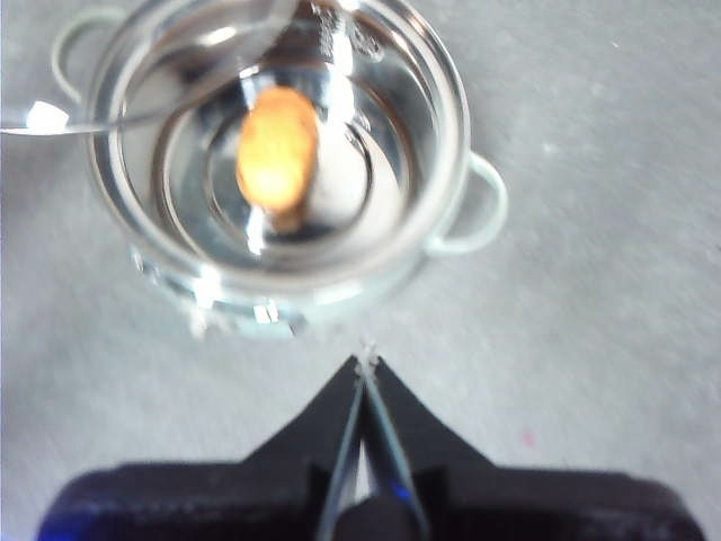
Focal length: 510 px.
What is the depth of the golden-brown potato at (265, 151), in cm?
35.9
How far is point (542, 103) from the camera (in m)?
0.488
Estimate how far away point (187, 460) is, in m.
0.395
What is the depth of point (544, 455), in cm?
42.1
